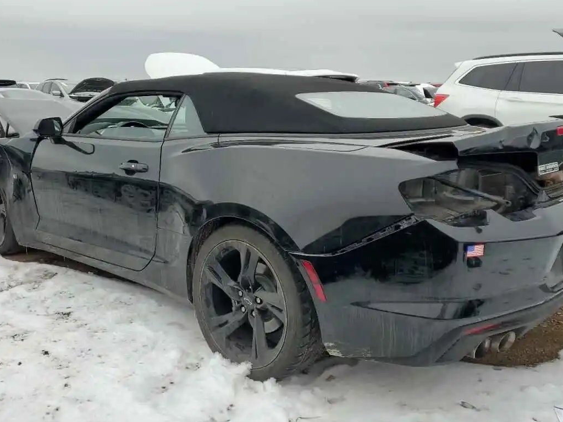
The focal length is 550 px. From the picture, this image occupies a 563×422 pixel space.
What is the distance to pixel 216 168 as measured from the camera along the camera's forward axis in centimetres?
267

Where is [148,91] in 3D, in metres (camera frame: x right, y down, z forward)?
(-0.79, -0.71, 3.24)

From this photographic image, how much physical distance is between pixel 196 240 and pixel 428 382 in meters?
1.33

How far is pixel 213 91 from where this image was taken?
2952 millimetres

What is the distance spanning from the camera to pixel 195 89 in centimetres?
302

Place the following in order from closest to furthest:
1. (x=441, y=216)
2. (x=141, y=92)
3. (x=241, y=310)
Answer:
(x=441, y=216)
(x=241, y=310)
(x=141, y=92)

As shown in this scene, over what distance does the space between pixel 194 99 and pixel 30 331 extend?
5.28ft

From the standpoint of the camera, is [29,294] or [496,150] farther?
[29,294]

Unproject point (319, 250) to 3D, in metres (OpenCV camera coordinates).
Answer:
(0.15, 0.16, 2.23)

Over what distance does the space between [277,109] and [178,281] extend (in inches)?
41.6

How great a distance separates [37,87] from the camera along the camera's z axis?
1830 cm

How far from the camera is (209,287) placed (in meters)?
2.77

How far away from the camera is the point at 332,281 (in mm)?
2231

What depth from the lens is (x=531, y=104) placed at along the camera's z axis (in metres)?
6.68

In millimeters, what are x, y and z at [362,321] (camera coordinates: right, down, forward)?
(323, 444, 2213)

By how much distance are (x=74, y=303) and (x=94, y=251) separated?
0.37 metres

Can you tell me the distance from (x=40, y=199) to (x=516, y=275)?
10.4 ft

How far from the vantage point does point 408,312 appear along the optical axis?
2.10m

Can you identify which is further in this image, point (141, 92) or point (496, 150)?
point (141, 92)

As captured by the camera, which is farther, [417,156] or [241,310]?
[241,310]

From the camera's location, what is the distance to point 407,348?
2.15 meters

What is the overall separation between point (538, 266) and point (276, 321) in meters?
1.15

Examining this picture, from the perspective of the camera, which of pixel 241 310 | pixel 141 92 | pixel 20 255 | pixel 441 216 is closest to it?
pixel 441 216
